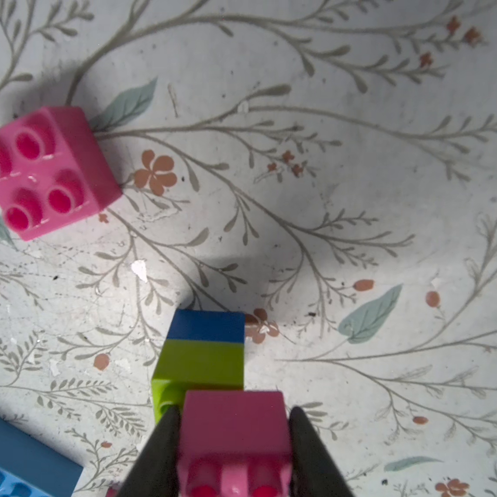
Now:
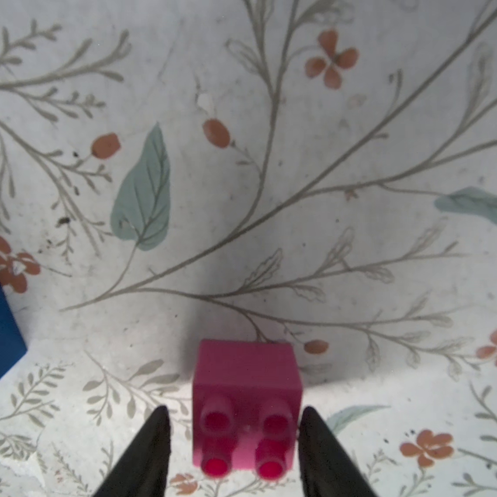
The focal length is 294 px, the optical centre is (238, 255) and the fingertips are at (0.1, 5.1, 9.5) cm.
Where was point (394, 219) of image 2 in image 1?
out of view
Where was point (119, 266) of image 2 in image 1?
[329, 346]
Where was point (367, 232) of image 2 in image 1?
[485, 370]
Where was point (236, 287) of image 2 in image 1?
[393, 377]
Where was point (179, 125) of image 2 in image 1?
[414, 288]
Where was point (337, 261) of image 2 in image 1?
[460, 380]
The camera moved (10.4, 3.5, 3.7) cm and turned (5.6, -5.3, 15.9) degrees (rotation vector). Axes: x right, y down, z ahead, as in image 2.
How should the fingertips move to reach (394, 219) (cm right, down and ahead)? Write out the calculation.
Same point in image 1: out of view, so can't triangulate
Estimated depth ≈ 8.7 cm
Right of the camera = (x - centre x) · depth / focal length = (394 - 238) · 8.7 / 294 = 4.6 cm
Down from the camera = (y - centre y) · depth / focal length = (219 - 255) · 8.7 / 294 = -1.1 cm
Offset = (right, down, depth) - fingertips = (4.6, -1.1, 8.7) - (0.1, 5.1, 9.5) = (4.5, -6.2, -0.8) cm
Between the fingers? no
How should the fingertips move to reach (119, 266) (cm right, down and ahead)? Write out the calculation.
Same point in image 1: (329, 346)
Lens distortion: small
Corrected for the turn = (329, 346) rotated by (-5.6, 5.3, -15.9) degrees = (390, 348)
Parallax in x = 390 - 119 = 271 px
Pixels from centre = 390 - 238 = 152 px
Depth = (focal length · move right - pixels from centre · move ahead) / parallax = (294 · 10.4 - 152 · 3.7) / 271 = (3057.6 - 562.4) / 271 = 2495.2 / 271 = 9.2 cm
Right of the camera = (x - centre x) · depth / focal length = (119 - 238) · 9.2 / 294 = -3.7 cm
Down from the camera = (y - centre y) · depth / focal length = (266 - 255) · 9.2 / 294 = 0.3 cm
Offset = (right, down, depth) - fingertips = (-3.7, 0.3, 9.2) - (0.1, 5.1, 9.5) = (-3.8, -4.8, -0.3) cm
Between the fingers? no
